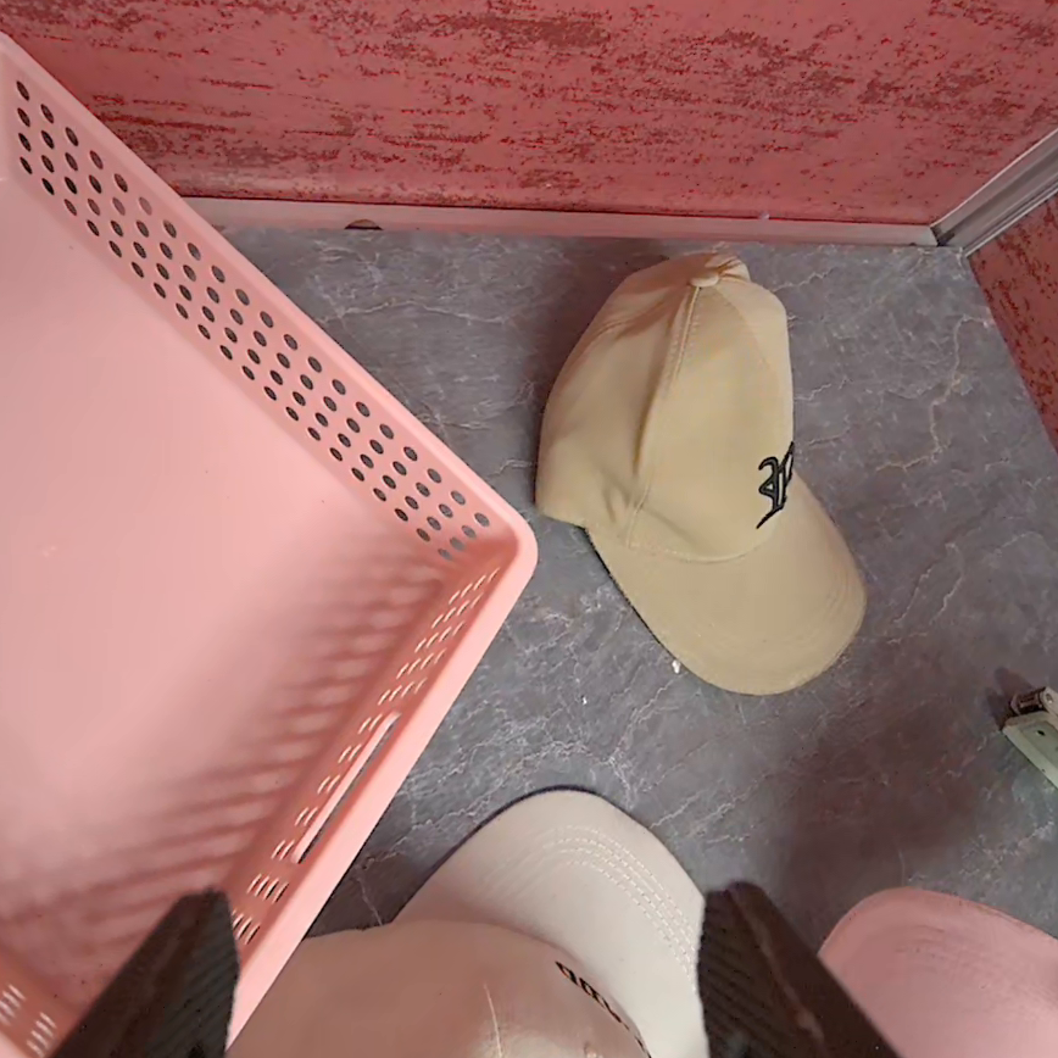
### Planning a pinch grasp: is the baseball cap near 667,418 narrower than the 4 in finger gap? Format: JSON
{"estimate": false}

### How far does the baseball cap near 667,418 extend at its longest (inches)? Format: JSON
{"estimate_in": 9.2}

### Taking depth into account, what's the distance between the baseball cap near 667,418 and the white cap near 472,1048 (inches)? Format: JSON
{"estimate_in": 11.0}

